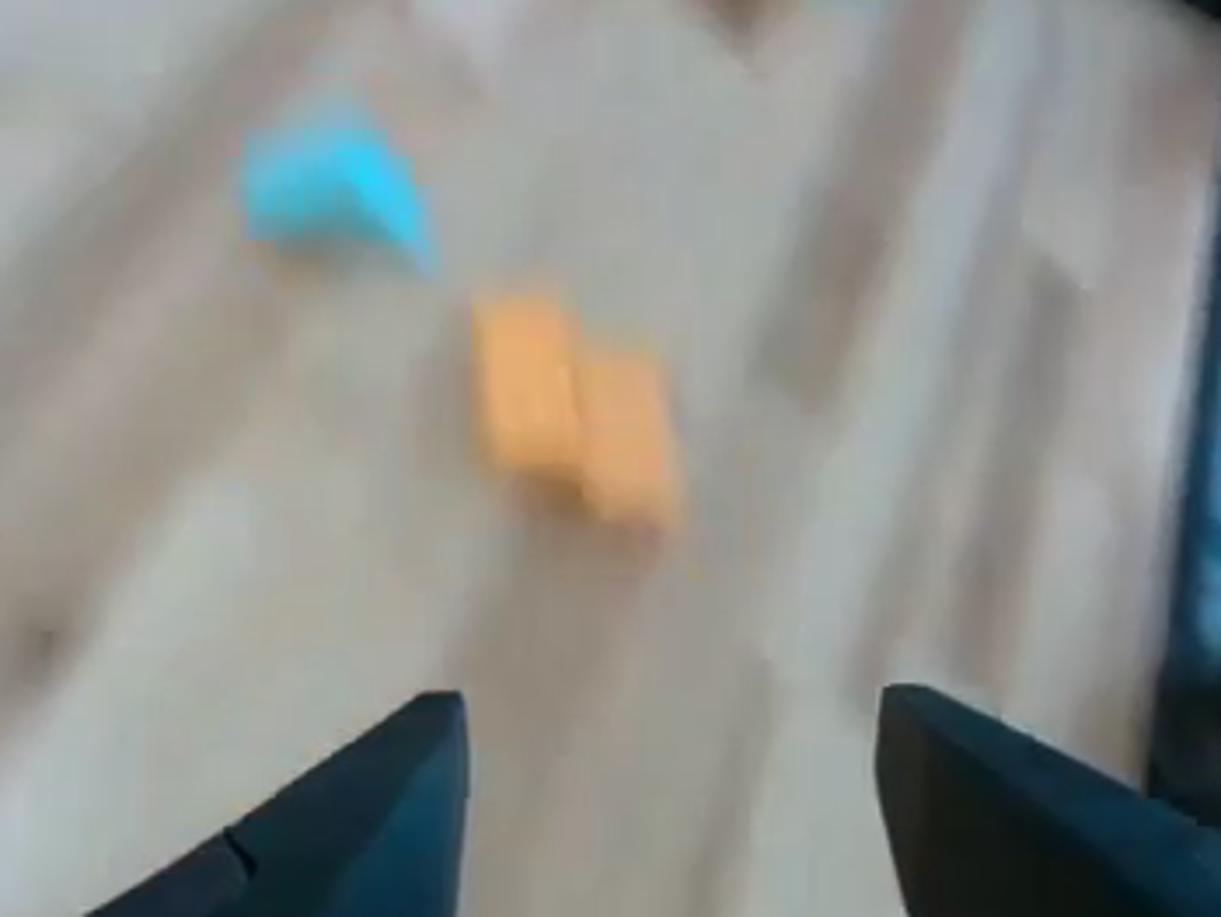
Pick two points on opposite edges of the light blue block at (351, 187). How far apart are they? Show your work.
Actual span: about 6.2 cm
Edges: (244, 166), (418, 200)
Span in pixels = sqrt((418 - 244)^2 + (200 - 166)^2) = 177 px
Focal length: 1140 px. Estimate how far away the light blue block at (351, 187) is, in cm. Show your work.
Depth = focal length * actual span / span in pixels = 1140 * 6.2 / 177 = 39.9 cm
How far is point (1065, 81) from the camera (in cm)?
54.2
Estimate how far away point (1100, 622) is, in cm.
41.6
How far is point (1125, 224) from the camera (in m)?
0.512
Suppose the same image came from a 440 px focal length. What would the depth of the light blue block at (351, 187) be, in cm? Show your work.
Depth = focal length * actual span / span in pixels = 440 * 6.2 / 177 = 15.4 cm
